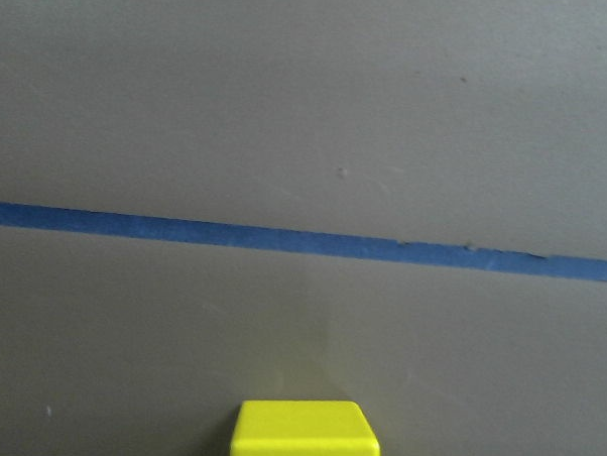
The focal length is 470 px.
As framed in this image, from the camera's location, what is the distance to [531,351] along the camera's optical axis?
209 mm

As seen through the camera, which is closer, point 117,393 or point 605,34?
point 117,393

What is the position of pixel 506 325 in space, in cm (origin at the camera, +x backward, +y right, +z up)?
(-21.0, 9.1, -4.4)

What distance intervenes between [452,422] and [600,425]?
0.069 metres

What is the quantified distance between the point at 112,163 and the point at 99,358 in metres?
0.084

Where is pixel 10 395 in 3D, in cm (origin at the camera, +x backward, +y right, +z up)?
(-19.8, -12.4, -7.1)

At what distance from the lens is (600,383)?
0.210 metres

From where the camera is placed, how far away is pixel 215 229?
20.7cm

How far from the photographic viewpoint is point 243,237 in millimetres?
207

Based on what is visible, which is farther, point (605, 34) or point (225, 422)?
point (605, 34)

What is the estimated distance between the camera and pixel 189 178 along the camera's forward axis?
0.682 ft

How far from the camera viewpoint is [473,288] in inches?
8.27

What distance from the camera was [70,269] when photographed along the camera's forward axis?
0.202 metres

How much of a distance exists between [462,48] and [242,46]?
101 mm

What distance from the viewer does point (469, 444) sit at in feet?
0.672

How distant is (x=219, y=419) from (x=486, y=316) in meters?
0.126

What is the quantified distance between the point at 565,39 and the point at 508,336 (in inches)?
5.56

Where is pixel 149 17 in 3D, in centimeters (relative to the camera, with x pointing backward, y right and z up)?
(-21.2, -6.9, 9.4)

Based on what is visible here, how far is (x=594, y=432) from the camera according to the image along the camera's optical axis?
208 mm

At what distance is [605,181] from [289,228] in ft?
0.486
